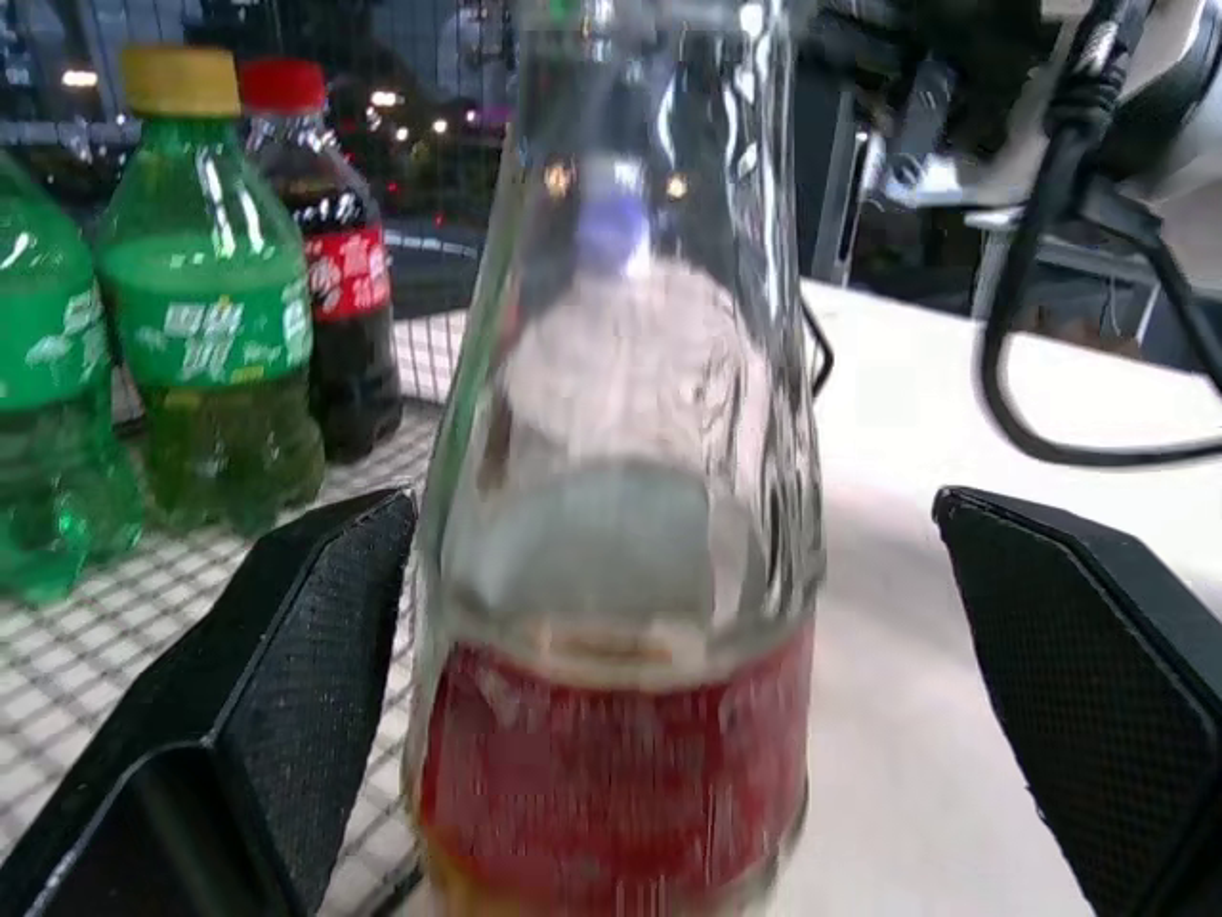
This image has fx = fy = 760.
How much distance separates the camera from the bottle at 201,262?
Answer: The estimated depth of the bottle at 201,262 from the camera is 23.2 cm.
